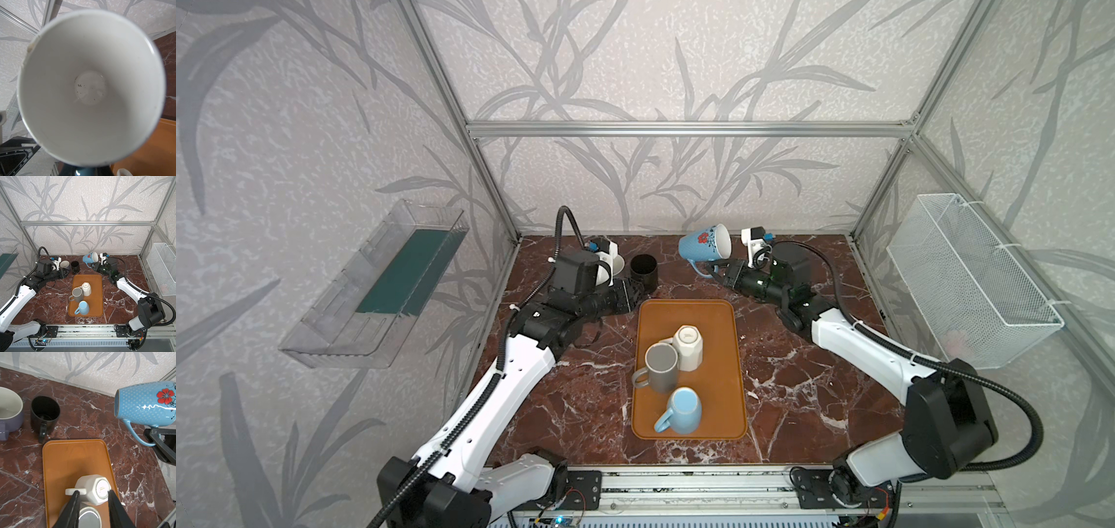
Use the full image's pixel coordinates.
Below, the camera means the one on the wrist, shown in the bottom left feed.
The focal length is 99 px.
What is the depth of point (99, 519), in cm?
23.6
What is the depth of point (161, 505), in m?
0.541
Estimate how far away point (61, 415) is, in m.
0.412
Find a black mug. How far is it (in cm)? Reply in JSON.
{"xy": [45, 413], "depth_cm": 34.6}
